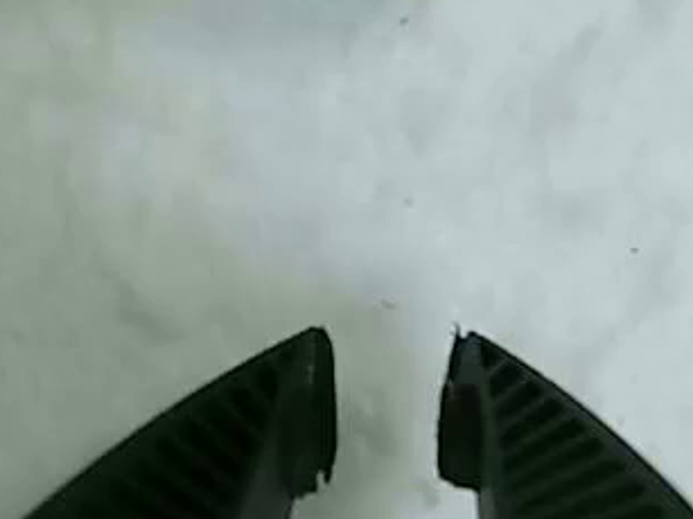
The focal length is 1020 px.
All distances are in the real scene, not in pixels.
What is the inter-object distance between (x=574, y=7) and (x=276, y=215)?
0.06 meters

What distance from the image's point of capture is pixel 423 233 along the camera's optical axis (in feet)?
0.56

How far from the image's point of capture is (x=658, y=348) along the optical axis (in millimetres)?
169

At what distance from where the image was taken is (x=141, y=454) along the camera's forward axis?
0.11m

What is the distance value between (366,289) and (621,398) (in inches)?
1.81

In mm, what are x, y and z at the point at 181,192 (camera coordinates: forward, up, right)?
(169, 11, -27)

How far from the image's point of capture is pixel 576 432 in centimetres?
11.7

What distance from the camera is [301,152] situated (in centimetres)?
17.0

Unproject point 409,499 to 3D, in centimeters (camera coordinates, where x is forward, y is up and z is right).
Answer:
(16.7, -3.9, 1.0)

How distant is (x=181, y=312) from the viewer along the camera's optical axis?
0.550ft

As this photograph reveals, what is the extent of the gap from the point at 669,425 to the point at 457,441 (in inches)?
2.30

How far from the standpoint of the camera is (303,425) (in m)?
0.13

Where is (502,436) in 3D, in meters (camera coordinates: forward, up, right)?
(0.116, -0.020, 0.018)

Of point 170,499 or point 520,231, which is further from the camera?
point 520,231

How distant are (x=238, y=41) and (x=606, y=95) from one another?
0.06m

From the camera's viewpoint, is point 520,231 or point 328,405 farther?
point 520,231

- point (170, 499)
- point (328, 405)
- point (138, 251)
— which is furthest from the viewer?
point (138, 251)

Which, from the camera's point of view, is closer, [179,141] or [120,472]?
[120,472]

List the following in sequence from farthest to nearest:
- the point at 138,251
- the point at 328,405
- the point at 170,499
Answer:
1. the point at 138,251
2. the point at 328,405
3. the point at 170,499

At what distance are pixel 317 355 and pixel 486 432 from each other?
2.7cm

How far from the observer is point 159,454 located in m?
0.11

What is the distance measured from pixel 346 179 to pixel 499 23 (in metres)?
0.04

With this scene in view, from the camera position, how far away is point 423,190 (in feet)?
0.56
